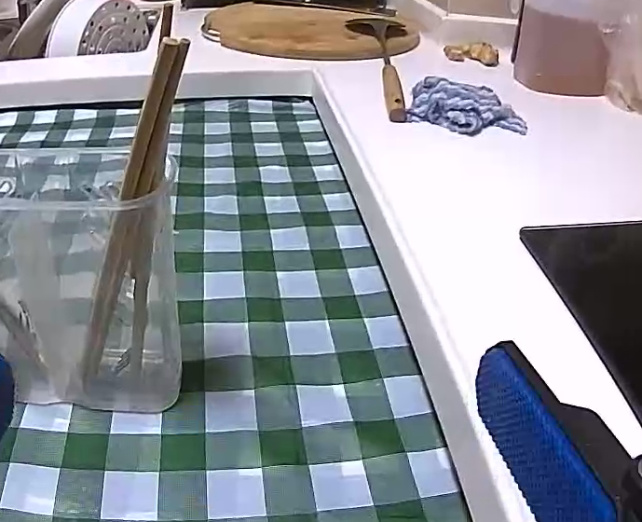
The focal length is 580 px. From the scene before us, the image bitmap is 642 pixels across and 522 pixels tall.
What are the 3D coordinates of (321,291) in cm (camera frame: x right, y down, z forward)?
(0.1, 2.3, 43.8)

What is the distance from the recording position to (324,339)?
39.6cm

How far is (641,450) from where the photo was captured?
260mm

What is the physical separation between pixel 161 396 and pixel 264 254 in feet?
0.57

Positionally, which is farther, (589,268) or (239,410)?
(589,268)

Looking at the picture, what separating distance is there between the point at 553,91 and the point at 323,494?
627 mm

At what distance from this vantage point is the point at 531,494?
0.314 feet

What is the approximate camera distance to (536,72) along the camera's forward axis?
705 millimetres

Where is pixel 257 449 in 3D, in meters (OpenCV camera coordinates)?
(-0.034, 0.110, 0.318)

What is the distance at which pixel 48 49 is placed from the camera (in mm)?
754

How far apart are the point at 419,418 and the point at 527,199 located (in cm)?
22.5

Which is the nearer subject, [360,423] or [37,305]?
[37,305]

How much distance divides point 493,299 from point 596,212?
0.18 m

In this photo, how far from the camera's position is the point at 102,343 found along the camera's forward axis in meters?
0.30

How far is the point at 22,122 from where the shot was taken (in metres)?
0.65

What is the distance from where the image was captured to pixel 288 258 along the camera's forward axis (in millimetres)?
466

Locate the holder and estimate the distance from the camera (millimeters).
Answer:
(47, 274), 267 millimeters

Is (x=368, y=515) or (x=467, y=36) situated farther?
(x=467, y=36)
